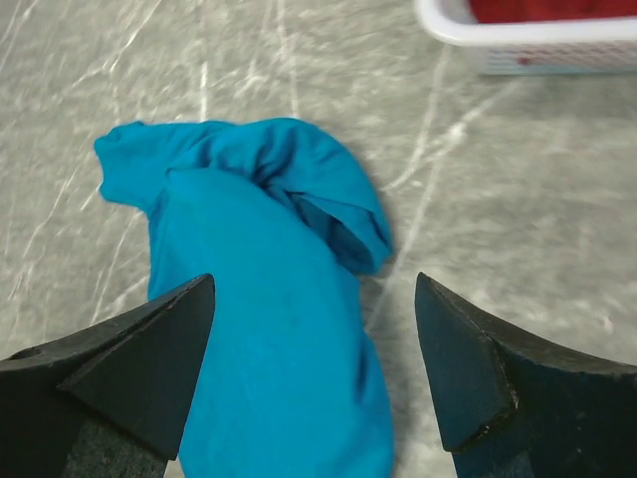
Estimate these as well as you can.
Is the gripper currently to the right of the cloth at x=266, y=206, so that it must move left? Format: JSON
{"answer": true}
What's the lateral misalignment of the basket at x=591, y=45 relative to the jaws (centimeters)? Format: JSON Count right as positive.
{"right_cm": 16}
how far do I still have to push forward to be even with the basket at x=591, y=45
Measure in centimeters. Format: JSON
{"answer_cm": 16}
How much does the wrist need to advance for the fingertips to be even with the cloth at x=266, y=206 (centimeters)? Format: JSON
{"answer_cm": 13}
